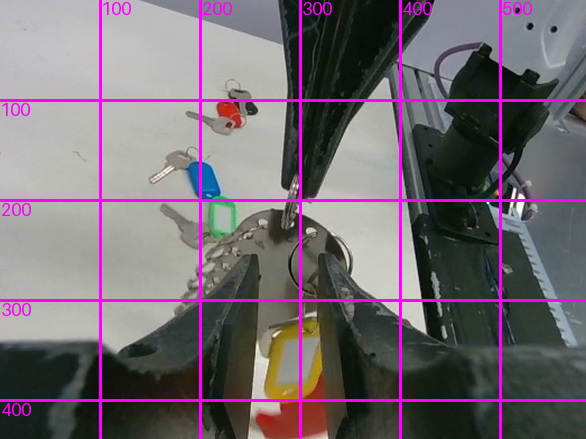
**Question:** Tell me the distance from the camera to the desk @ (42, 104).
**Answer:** Along the camera's viewing axis, the desk @ (42, 104) is 40.3 centimetres out.

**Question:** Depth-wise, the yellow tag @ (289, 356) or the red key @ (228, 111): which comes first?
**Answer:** Of the two, the yellow tag @ (289, 356) and the red key @ (228, 111), the one nearest the camera is the yellow tag.

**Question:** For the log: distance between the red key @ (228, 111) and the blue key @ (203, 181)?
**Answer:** Taking depth into account, the red key @ (228, 111) and the blue key @ (203, 181) are 12.5 centimetres apart.

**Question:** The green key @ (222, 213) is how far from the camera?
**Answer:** The green key @ (222, 213) has a depth from the camera of 36.2 centimetres.

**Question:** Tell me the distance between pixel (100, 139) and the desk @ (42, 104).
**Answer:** In the real scene, pixel (100, 139) and the desk @ (42, 104) are separated by 7.2 centimetres, point to point.

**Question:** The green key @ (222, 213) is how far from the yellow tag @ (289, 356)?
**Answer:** The 3D distance between the yellow tag @ (289, 356) and the green key @ (222, 213) comes to 21.5 centimetres.

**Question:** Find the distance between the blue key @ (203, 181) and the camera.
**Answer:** Along the camera's viewing axis, the blue key @ (203, 181) is 38.1 centimetres out.

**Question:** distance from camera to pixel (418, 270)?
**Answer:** Pixel (418, 270) lies at roughly 39.8 centimetres from the camera.

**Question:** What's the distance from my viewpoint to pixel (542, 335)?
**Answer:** Along the camera's viewing axis, pixel (542, 335) is 36.1 centimetres out.

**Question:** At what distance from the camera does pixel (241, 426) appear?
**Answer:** As far as I can tell, pixel (241, 426) is 9.3 centimetres from the camera.

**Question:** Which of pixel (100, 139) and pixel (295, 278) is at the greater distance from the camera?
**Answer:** In terms of distance to the camera, between pixel (100, 139) and pixel (295, 278) the larger belongs to pixel (100, 139).

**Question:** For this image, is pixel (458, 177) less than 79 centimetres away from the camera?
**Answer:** Yes.

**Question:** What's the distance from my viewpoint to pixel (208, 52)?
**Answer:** Pixel (208, 52) sits 57.0 centimetres from the camera.

